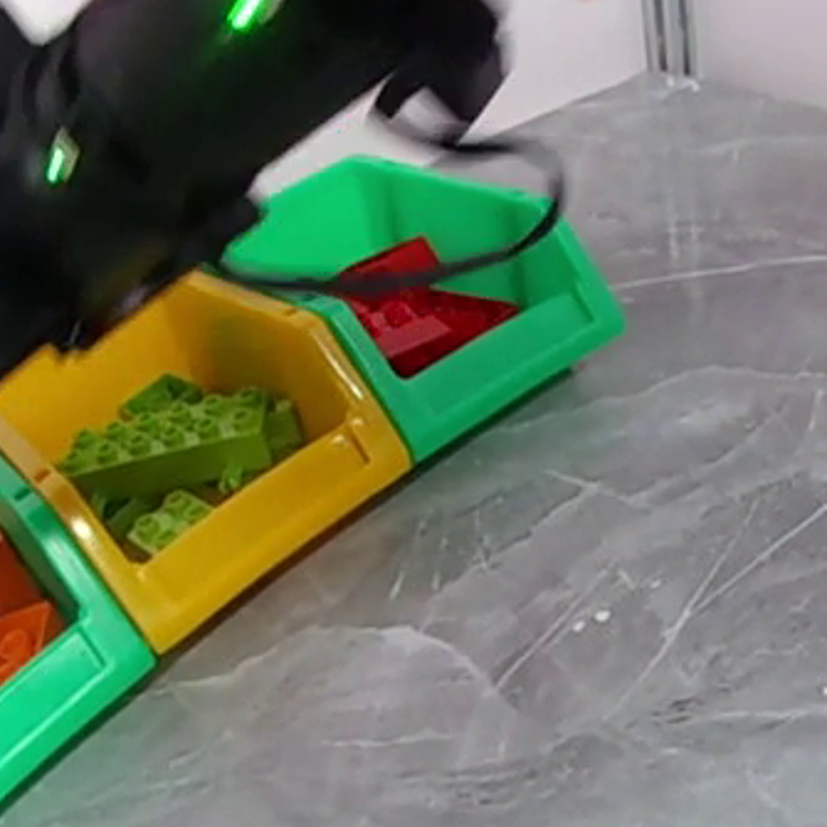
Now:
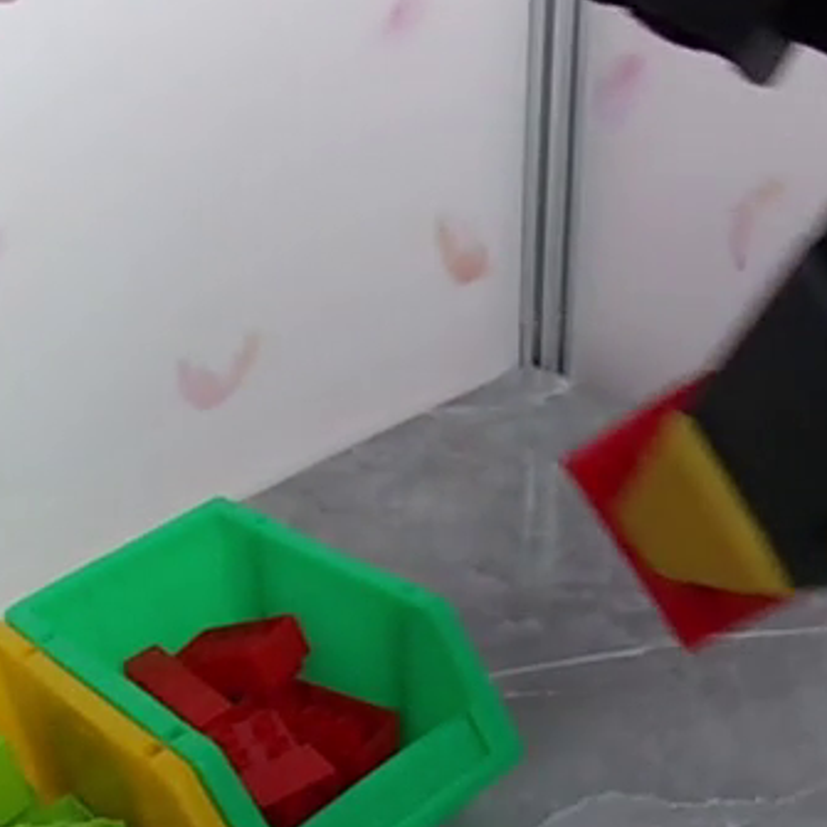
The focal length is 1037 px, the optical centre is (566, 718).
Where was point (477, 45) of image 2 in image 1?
out of view
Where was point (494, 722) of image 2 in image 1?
[598, 296]
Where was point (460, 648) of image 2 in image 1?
[564, 234]
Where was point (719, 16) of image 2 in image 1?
moved
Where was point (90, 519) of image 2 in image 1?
hidden
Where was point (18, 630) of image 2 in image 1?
hidden
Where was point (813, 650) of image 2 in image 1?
out of view
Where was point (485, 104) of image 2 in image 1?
out of view
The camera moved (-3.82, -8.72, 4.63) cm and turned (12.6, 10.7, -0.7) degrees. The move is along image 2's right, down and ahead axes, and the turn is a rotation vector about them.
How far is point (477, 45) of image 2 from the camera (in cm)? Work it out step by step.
Same point in image 1: out of view, so can't triangulate
Depth by eye ≈ 61.3 cm
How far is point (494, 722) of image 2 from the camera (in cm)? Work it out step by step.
Same point in image 1: (598, 296)
Lens distortion: too large to triangulate
Depth by eye ≈ 39.4 cm
